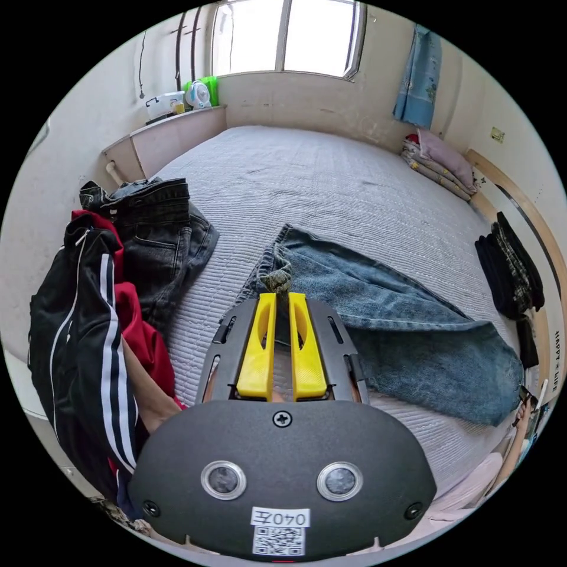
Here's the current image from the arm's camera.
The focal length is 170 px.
Input: How far is point x=231, y=264 from where the picture was taken (centimetres)? Format: JSON
Output: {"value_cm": 32.1}
Input: How far is point x=177, y=274 from where the picture was taken (centimetres)? Format: JSON
Output: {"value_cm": 24.4}
Input: How far is point x=139, y=253 from where the picture was taken (centimetres)? Format: JSON
Output: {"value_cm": 21.4}
